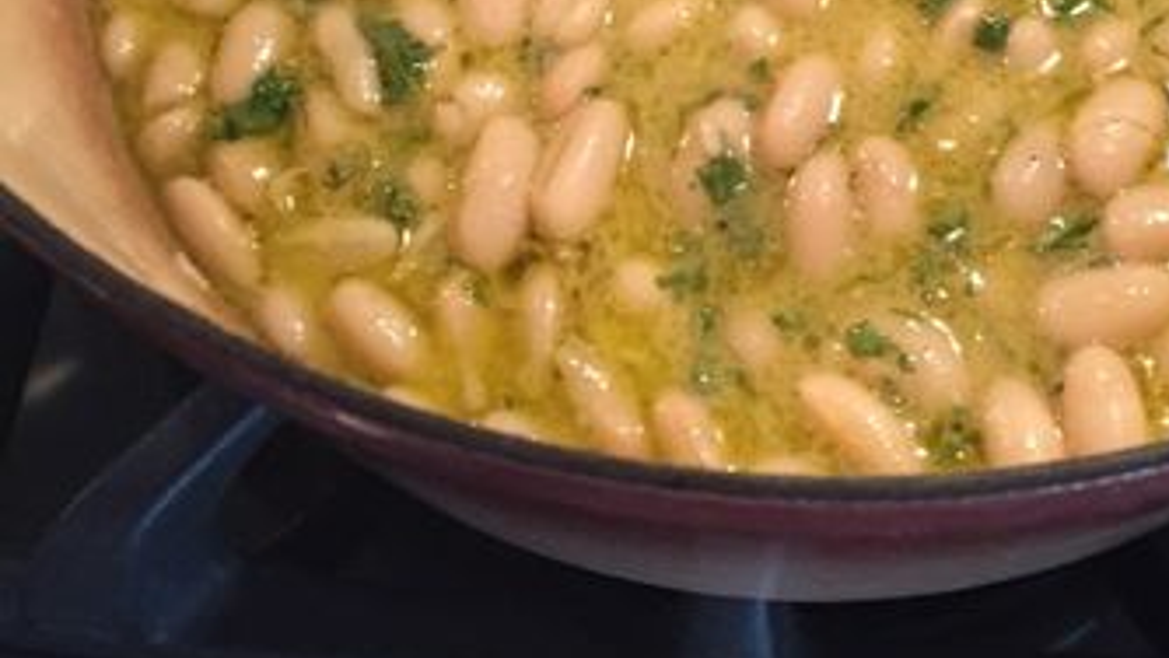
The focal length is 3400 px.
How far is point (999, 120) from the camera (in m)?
0.42
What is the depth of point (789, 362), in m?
0.40
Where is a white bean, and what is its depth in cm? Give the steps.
Position in the image: (579, 169)
Opposite edges: (547, 236), (614, 99)
Size in pixels = √((614 - 547)² + (236 - 99)²) = 153 px
Actual size ≈ 1.8 cm
Distance from the camera = focal length × actual size / size in pixels = 3400 × 1.8 / 153 = 40.0 cm
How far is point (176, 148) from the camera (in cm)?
42.3
